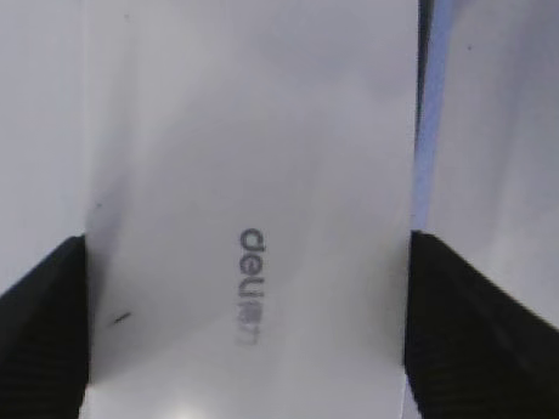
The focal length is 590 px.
in-plane offset from the gripper's centerline to the eraser at pixel (250, 182):
1 mm to the right, 23 mm up.
